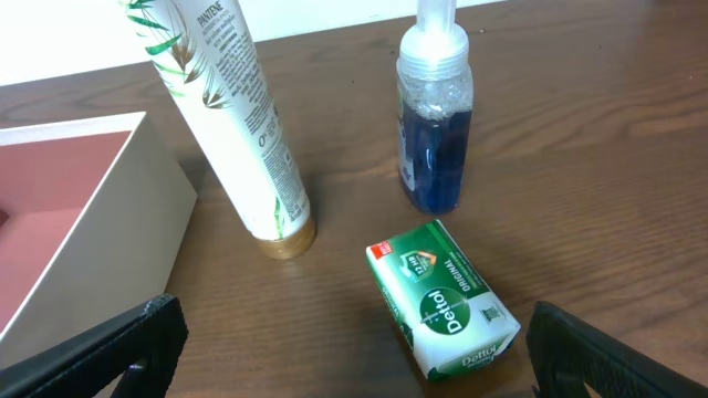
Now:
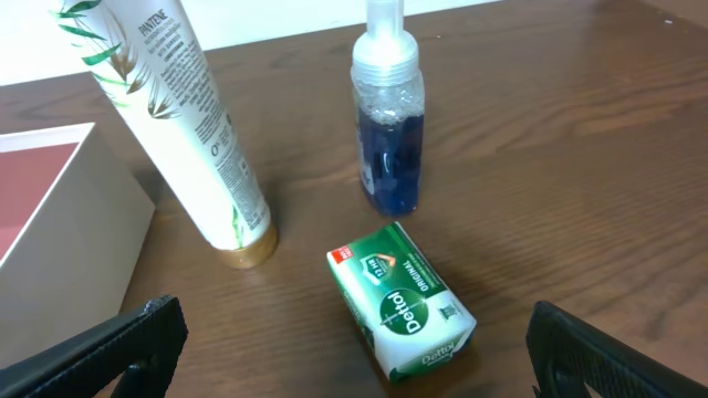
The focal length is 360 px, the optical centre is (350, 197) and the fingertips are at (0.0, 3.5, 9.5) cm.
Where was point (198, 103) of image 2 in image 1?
[248, 94]
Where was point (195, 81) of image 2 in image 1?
[246, 72]
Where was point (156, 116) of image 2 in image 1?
[210, 106]
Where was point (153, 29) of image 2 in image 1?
[210, 20]
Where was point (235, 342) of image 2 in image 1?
[272, 331]
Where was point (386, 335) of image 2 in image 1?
[426, 334]
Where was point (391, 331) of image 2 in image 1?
[431, 329]
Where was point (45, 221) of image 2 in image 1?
[100, 209]
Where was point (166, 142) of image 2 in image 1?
[217, 131]
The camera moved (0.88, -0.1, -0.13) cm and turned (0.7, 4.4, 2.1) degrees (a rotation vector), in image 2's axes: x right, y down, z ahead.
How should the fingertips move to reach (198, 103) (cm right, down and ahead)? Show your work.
Match in image 1: (248, 94)
Lens distortion: small
Corrected for the turn = (248, 94) rotated by (-0.7, -4.4, -2.1) degrees = (214, 101)
Parallax in x = 214 - 198 = 16 px
Pixels from centre = 214 - 350 = -136 px
Depth = (focal length * move right - pixels from centre * move ahead) / parallax = (360 * 0.88 - (-136) * (-0.13)) / 16 = (316.8 - 17.68) / 16 = 299.12 / 16 = 18.7 cm
Right of the camera = (x - centre x) * depth / focal length = (198 - 350) * 18.7 / 360 = -7.9 cm
Down from the camera = (y - centre y) * depth / focal length = (103 - 197) * 18.7 / 360 = -4.9 cm
From the fingertips = (right, down, depth) - fingertips = (-7.9, -4.9, 18.7) - (0.0, 3.5, 9.5) = (-7.9, -8.4, 9.2) cm
Between the fingers? no
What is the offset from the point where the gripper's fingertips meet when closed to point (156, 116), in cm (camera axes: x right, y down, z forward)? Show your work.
Match in image 1: (210, 106)
Lens distortion: small
Corrected for the turn = (210, 106) rotated by (-0.7, -4.4, -2.1) degrees = (174, 114)
Parallax in x = 174 - 156 = 18 px
Pixels from centre = 174 - 350 = -176 px
Depth = (focal length * move right - pixels from centre * move ahead) / parallax = (360 * 0.88 - (-176) * (-0.13)) / 18 = (316.8 - 22.88) / 18 = 293.92 / 18 = 16.3 cm
Right of the camera = (x - centre x) * depth / focal length = (156 - 350) * 16.3 / 360 = -8.8 cm
Down from the camera = (y - centre y) * depth / focal length = (116 - 197) * 16.3 / 360 = -3.7 cm
From the fingertips = (right, down, depth) - fingertips = (-8.8, -3.7, 16.3) - (0.0, 3.5, 9.5) = (-8.8, -7.2, 6.8) cm
Between the fingers? no
